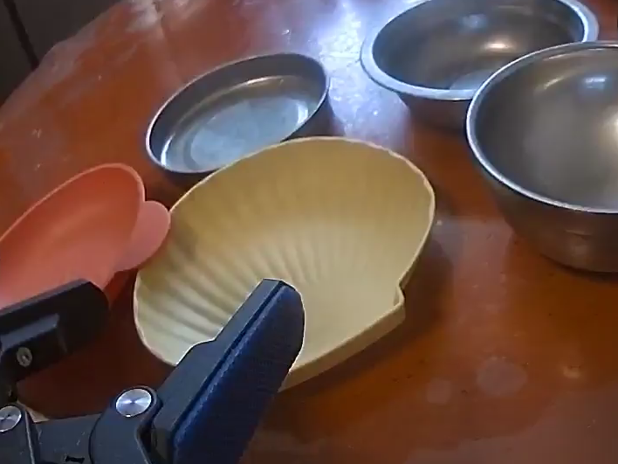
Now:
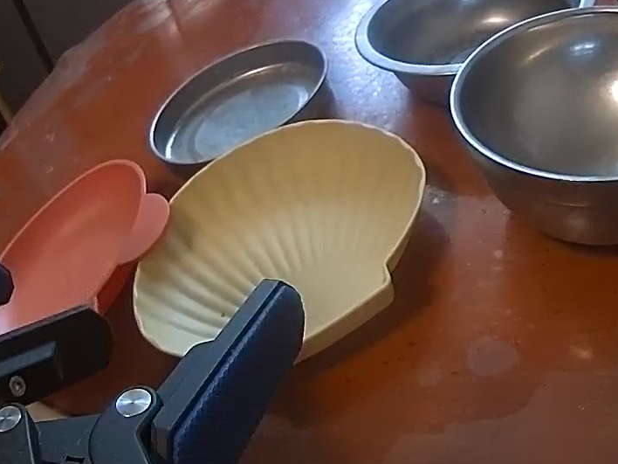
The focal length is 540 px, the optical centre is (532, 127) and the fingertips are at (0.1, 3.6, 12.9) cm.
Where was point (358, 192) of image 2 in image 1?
[365, 211]
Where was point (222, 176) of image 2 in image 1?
[224, 188]
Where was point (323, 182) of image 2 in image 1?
[329, 199]
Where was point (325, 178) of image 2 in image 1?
[331, 196]
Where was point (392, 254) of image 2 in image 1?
[404, 275]
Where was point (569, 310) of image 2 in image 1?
[575, 334]
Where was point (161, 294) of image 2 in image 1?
[162, 304]
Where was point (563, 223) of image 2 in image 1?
[568, 249]
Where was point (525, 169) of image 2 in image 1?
[538, 197]
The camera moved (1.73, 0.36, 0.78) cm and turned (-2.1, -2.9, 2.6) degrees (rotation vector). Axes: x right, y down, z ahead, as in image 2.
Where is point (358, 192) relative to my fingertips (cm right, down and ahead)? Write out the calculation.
In image 1: (365, 211)
Lens distortion: small
With the camera's turn undone = (365, 211) rotated by (2.1, 2.9, -2.6) degrees = (399, 197)
Shift in x = 399 - 358 = 41 px
Pixels from centre = 399 - 532 = -133 px
Depth = (focal length × move right - pixels from centre × move ahead) / shift = (540 × 1.73 - (-133) × 0.78) / 41 = (934.2 - (-103.74)) / 41 = 1037.94 / 41 = 25.3 cm
Right of the camera ≈ -8.6 cm
Down from the camera ≈ 3.2 cm
Offset = (right, down, depth) - fingertips = (-8.6, 3.2, 25.3) - (0.1, 3.6, 12.9) = (-8.7, -0.4, 12.4) cm
Between the fingers? no
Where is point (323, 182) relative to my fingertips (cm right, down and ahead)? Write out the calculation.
In image 1: (329, 199)
Lens distortion: small
With the camera's turn undone = (329, 199) rotated by (2.1, 2.9, -2.6) degrees = (363, 186)
Shift in x = 363 - 323 = 40 px
Pixels from centre = 363 - 532 = -169 px
Depth = (focal length × move right - pixels from centre × move ahead) / shift = (540 × 1.73 - (-169) × 0.78) / 40 = (934.2 - (-131.82)) / 40 = 1066.02 / 40 = 26.7 cm
Right of the camera ≈ -11.0 cm
Down from the camera ≈ 2.9 cm
Offset = (right, down, depth) - fingertips = (-11.0, 2.9, 26.7) - (0.1, 3.6, 12.9) = (-11.1, -0.7, 13.8) cm
Between the fingers? no
